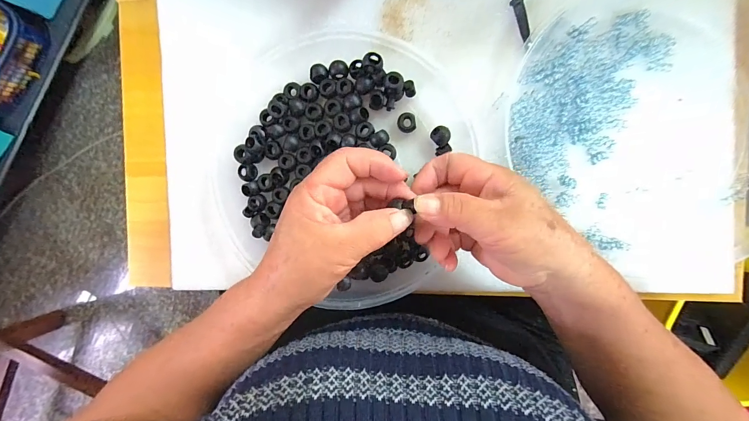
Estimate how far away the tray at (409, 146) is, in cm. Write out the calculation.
Edges: (340, 27), (340, 310)
Physical span: about 25.6 cm
Span in pixels = 310 - 27 = 283 px
Focal length: about 320 px
Depth = focal length * physical span / span in pixels = 320 * 25.6 / 283 = 28.9 cm
